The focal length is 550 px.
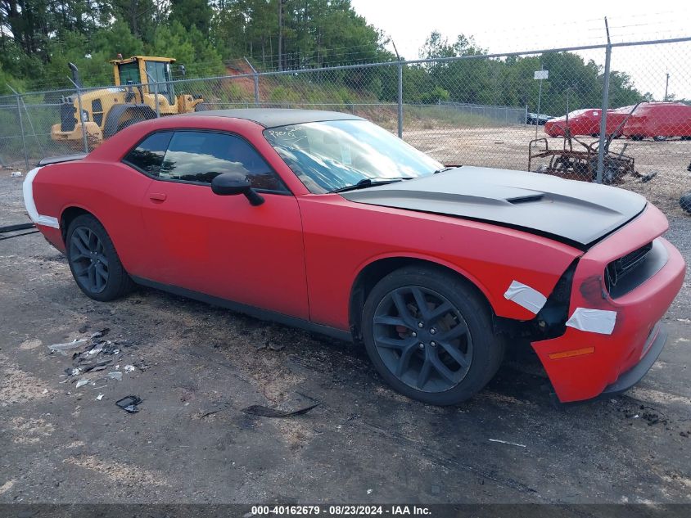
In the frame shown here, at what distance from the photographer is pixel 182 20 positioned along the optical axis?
43241 mm

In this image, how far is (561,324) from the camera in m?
2.53

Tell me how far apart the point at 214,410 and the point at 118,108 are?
1439cm

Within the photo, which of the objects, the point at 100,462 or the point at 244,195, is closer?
the point at 100,462

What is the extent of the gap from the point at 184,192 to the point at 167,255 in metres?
0.49

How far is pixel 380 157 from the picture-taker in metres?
3.79

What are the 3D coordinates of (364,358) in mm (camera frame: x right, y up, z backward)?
(123, -641, -3537)

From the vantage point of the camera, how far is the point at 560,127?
48.2ft

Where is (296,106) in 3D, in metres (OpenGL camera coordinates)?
(-1.25, 3.91, -14.17)

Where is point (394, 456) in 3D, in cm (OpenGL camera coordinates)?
(22, -91, -253)

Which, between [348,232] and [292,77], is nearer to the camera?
[348,232]

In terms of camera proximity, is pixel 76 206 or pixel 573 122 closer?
pixel 76 206

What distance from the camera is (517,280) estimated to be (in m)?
2.48

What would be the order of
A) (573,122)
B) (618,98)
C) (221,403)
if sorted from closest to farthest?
(221,403) < (618,98) < (573,122)

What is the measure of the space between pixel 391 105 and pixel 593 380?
15838mm

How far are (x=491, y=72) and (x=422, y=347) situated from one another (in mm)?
9598

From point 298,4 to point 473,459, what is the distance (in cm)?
4760

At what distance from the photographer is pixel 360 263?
297 cm

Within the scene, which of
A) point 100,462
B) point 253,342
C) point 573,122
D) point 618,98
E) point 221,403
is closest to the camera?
point 100,462

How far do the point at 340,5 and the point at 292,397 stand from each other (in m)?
50.1

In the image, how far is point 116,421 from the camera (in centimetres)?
289

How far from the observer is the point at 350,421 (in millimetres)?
2826

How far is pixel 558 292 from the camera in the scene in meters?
2.51
